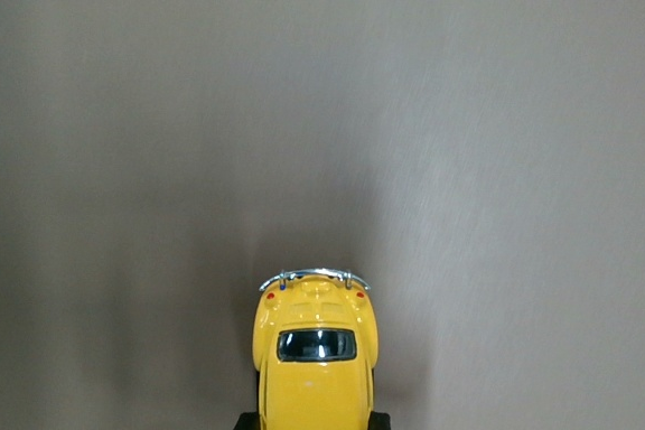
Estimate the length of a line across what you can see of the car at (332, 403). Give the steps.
True size ≈ 3.9 cm
Opposite edges: (258, 403), (373, 403)
Size in the image = 373 - 258 = 115 px
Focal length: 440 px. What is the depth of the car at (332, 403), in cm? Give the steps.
Depth = focal length * true size / size in the image = 440 * 3.9 / 115 = 14.9 cm
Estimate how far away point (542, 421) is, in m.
0.178
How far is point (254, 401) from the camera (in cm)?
17.6
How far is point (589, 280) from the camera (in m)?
0.171
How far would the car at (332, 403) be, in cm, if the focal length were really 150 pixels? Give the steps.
Depth = focal length * true size / size in the image = 150 * 3.9 / 115 = 5.1 cm
